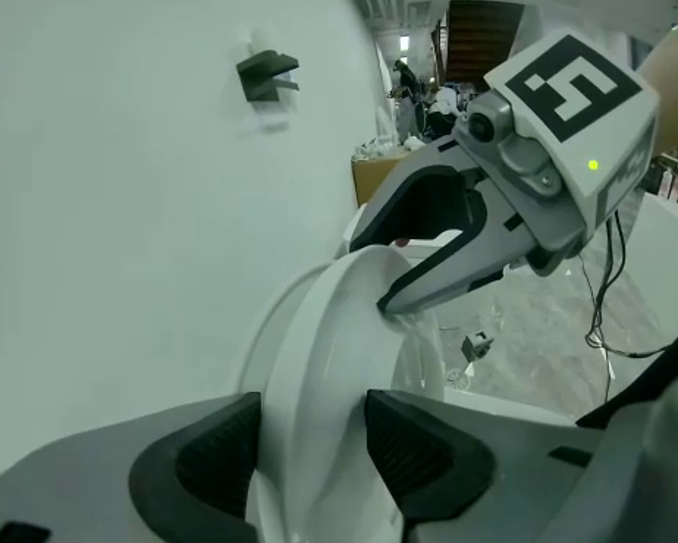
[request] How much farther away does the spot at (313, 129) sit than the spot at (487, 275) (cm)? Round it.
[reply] About 69 cm further away.
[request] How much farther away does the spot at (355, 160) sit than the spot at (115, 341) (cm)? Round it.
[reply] About 108 cm further away.
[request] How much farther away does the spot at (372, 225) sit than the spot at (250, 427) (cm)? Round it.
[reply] About 10 cm further away.
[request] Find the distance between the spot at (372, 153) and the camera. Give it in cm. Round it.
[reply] It's roughly 133 cm from the lens.
